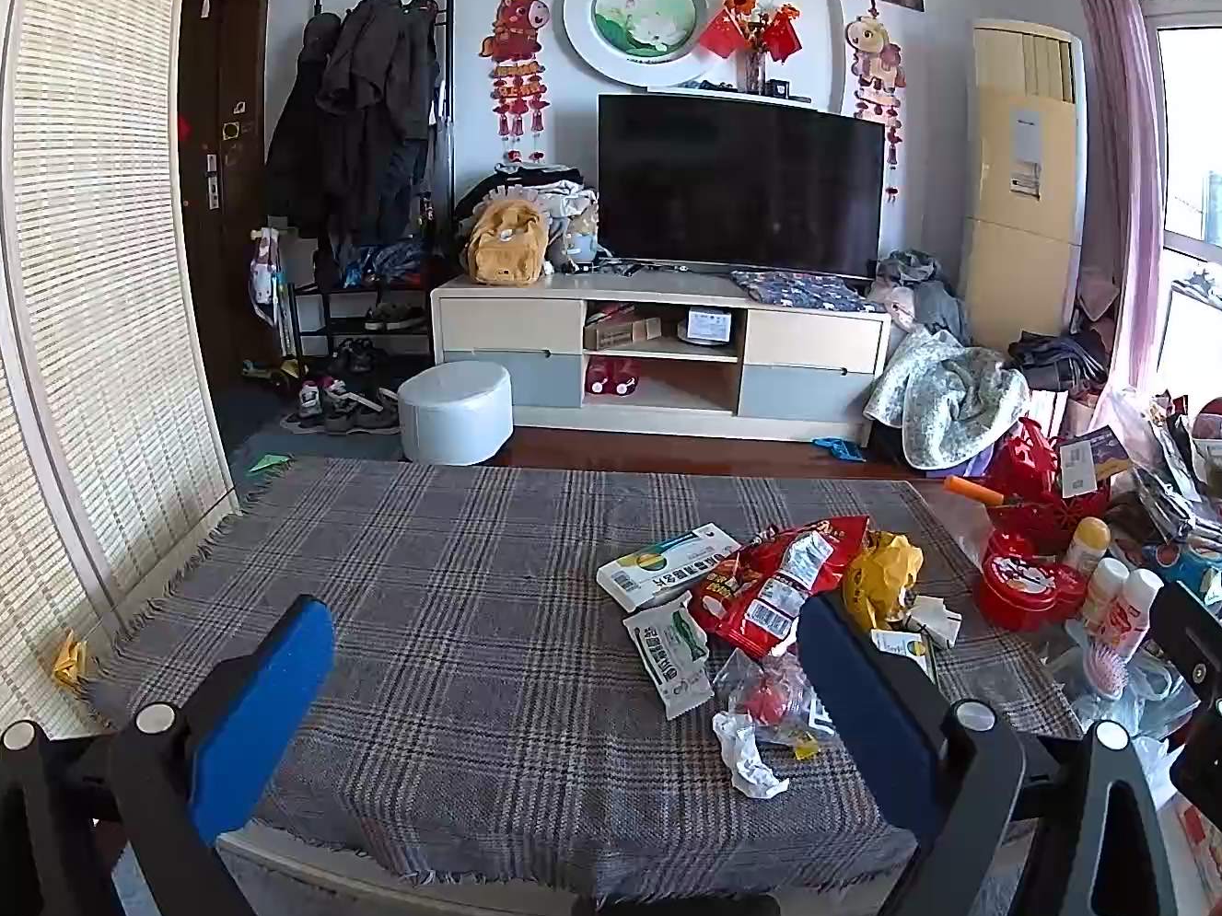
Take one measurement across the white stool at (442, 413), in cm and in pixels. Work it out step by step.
Actual size ≈ 32.4 cm
Endpoints: (400, 417), (511, 409)
Size in the image = √((511 - 400)² + (417 - 409)²) = 111 px
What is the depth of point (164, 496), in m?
0.767
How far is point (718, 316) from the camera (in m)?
1.689
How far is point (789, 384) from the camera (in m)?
1.704
